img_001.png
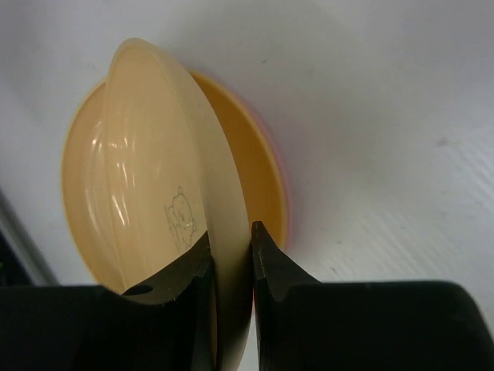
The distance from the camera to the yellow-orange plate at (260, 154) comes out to 8 in.
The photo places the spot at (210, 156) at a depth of 5 in.
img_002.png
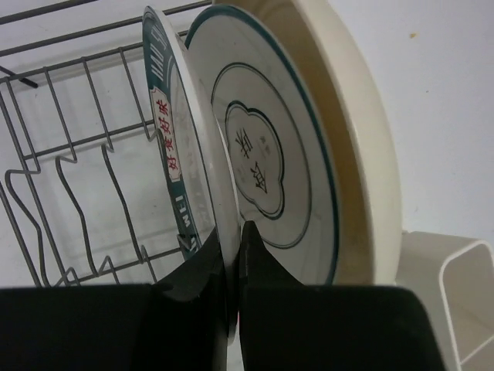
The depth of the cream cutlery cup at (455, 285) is 7 in.
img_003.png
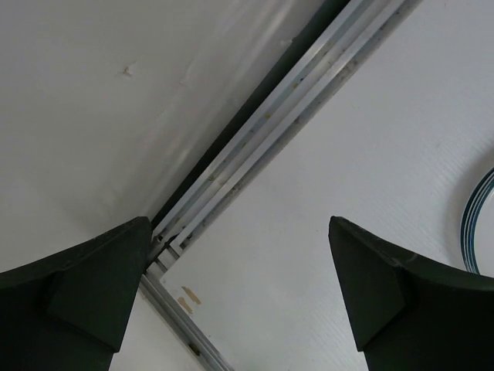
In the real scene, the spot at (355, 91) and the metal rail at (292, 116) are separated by 3 in, point to point.
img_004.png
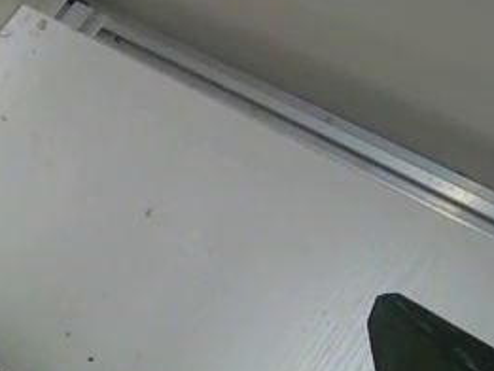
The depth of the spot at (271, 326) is 18 in.
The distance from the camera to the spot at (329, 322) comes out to 18 in.
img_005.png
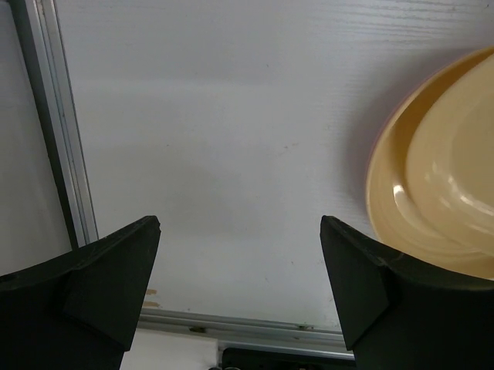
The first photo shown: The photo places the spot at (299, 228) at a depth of 9 in.
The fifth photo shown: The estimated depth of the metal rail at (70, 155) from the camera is 13 in.
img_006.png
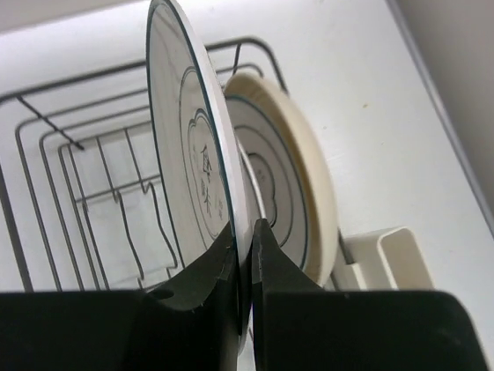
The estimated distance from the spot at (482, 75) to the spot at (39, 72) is 21 in.
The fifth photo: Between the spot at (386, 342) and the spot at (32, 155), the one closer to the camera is the spot at (386, 342).
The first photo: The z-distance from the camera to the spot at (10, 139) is 14 in.
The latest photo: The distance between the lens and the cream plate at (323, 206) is 9 in.
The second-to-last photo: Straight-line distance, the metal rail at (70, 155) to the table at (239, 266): 9 in.
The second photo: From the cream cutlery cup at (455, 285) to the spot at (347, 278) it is 5 in.
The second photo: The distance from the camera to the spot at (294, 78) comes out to 4 in.
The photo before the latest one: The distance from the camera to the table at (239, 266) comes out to 13 in.
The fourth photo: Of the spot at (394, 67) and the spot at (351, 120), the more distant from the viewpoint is the spot at (351, 120).
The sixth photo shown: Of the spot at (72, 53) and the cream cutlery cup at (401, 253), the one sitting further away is the spot at (72, 53).
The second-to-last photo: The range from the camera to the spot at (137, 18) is 10 in.
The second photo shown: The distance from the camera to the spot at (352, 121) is 4 in.
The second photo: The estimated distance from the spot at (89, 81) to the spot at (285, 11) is 9 in.
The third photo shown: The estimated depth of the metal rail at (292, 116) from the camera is 13 in.
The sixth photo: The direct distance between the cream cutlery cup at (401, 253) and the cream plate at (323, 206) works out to 5 in.
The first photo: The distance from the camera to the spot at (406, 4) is 7 in.
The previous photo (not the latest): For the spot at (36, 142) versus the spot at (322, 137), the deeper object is the spot at (36, 142).
